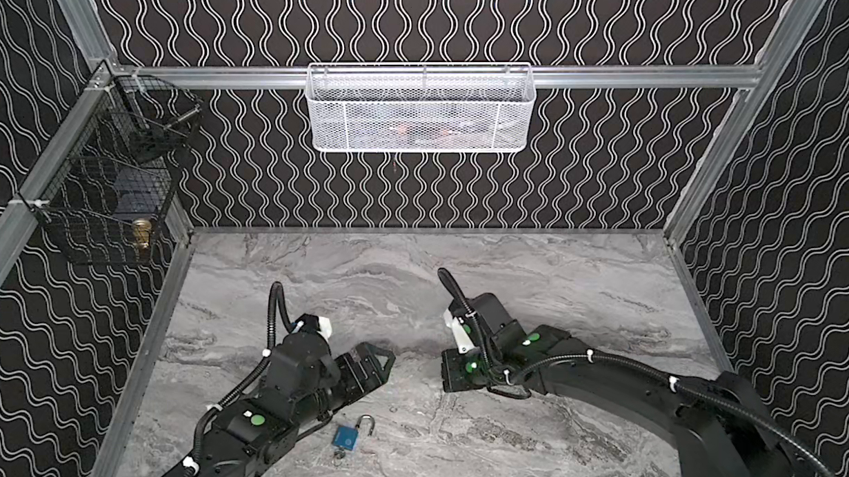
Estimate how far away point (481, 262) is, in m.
1.16
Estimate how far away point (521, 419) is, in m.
0.93
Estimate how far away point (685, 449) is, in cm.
48.9
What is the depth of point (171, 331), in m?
1.05
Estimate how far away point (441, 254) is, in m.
1.18
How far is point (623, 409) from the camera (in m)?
0.55
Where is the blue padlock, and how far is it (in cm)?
(345, 438), 90.2 cm
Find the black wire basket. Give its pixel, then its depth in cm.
(107, 199), 94.5 cm
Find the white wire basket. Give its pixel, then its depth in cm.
(486, 112), 95.8 cm
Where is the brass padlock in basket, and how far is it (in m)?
(142, 227), 0.822 m
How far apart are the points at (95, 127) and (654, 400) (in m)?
0.91
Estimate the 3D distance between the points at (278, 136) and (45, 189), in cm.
45.2
